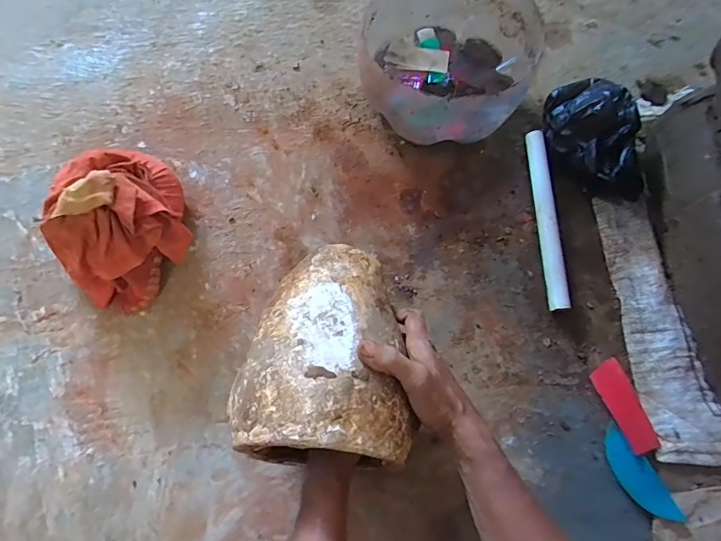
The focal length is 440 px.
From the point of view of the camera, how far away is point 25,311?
591 mm

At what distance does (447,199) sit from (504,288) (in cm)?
15.0

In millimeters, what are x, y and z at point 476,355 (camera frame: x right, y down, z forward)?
(150, 109, 568)

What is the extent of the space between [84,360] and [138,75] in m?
0.445

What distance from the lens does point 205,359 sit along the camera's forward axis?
0.565m

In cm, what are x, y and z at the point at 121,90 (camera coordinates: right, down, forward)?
(-37.4, -28.2, 69.0)

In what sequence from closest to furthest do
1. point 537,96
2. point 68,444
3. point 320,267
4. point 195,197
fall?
point 320,267 → point 68,444 → point 195,197 → point 537,96

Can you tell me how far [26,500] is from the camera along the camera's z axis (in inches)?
20.25

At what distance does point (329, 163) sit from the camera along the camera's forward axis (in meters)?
0.651

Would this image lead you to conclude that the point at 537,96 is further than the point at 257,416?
Yes

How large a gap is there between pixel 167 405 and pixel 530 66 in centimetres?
66.3

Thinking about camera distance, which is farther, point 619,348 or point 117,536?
point 619,348

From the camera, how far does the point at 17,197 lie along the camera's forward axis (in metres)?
0.637

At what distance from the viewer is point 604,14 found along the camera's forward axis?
739 mm

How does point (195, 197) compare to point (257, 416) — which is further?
point (195, 197)

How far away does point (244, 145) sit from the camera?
0.665 meters

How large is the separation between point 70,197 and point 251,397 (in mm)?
318

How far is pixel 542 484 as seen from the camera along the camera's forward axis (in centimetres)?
51.7

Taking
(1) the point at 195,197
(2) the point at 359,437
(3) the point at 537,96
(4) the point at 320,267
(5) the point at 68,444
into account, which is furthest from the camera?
(3) the point at 537,96

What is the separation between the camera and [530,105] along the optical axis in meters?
0.698

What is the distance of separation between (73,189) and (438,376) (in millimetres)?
448

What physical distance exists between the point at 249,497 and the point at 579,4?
95.3 cm

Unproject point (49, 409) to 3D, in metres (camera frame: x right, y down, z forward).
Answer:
(-0.387, 0.173, 0.549)
